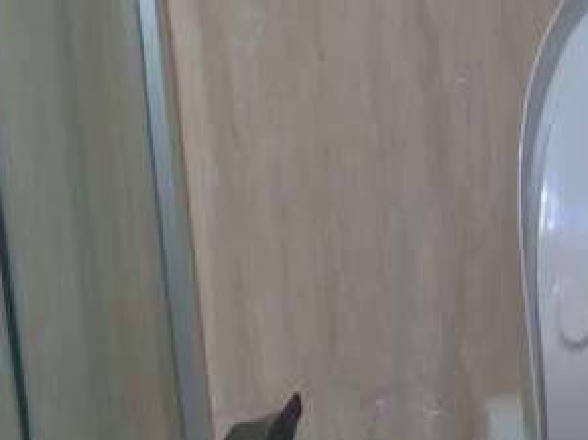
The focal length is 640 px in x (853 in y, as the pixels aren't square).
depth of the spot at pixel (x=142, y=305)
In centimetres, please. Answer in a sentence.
The range from the camera to the spot at pixel (x=142, y=305) is 89.4 cm.

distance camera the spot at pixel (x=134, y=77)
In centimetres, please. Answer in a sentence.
Along the camera's viewing axis, the spot at pixel (x=134, y=77) is 90.4 cm out.

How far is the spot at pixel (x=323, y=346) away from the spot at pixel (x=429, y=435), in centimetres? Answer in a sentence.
The spot at pixel (x=323, y=346) and the spot at pixel (x=429, y=435) sit about 18.0 cm from each other.

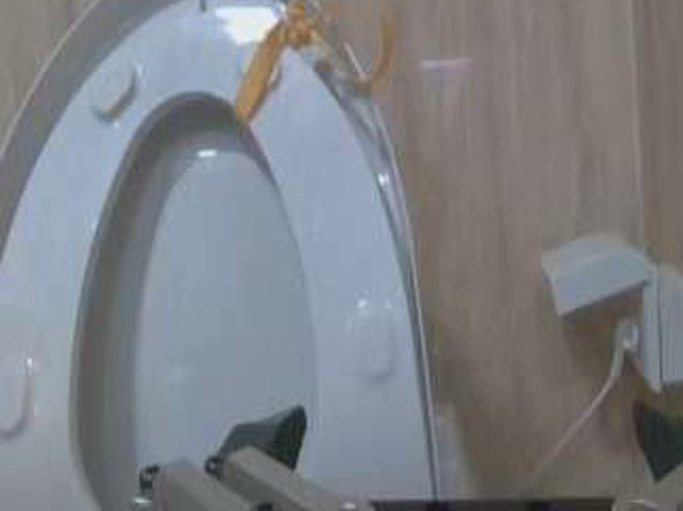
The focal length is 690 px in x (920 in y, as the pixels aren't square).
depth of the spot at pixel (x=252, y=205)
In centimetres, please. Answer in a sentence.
The range from the camera to the spot at pixel (x=252, y=205) is 62.4 cm.

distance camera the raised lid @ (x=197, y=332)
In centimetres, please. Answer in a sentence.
Along the camera's viewing axis, the raised lid @ (x=197, y=332) is 63.3 cm out.

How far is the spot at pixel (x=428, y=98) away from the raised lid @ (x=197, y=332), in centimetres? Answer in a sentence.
The spot at pixel (x=428, y=98) and the raised lid @ (x=197, y=332) sit about 38.1 cm from each other.

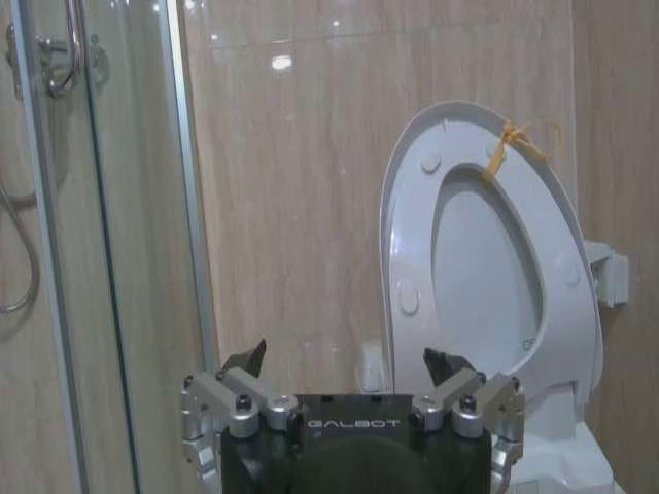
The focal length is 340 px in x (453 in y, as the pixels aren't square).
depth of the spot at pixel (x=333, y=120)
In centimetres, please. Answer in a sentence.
The range from the camera to the spot at pixel (x=333, y=120) is 89.1 cm.

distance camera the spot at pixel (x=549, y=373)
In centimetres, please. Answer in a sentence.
Along the camera's viewing axis, the spot at pixel (x=549, y=373) is 58.9 cm out.

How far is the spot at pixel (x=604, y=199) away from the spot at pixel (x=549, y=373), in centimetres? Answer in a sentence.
The spot at pixel (x=604, y=199) and the spot at pixel (x=549, y=373) sit about 50.4 cm from each other.

